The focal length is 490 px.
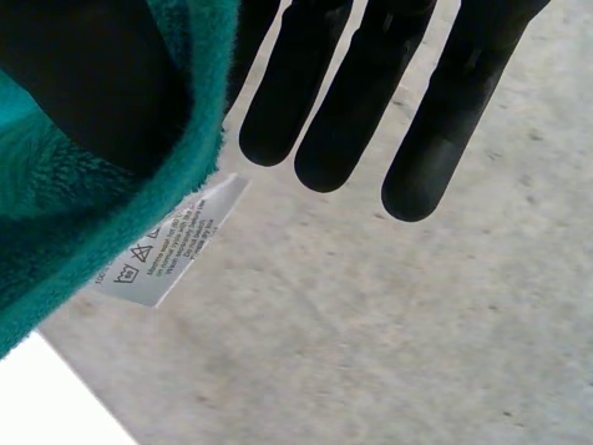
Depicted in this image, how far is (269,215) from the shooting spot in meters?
0.647

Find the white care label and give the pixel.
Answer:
(171, 241)

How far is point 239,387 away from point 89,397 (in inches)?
8.06

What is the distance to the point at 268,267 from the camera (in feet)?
2.129

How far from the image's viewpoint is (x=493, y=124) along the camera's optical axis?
0.632 metres

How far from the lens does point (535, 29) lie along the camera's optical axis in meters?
0.626

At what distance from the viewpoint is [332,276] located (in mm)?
645

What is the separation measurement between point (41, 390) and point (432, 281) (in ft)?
1.650

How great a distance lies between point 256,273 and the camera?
650 millimetres

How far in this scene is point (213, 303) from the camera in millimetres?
653

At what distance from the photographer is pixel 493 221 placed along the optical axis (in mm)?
635

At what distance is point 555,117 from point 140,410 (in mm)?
660

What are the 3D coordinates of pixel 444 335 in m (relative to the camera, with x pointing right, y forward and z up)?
(0.185, 0.640, -0.143)

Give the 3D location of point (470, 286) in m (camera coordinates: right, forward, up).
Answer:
(0.217, 0.638, -0.080)

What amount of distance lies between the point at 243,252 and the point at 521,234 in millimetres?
351
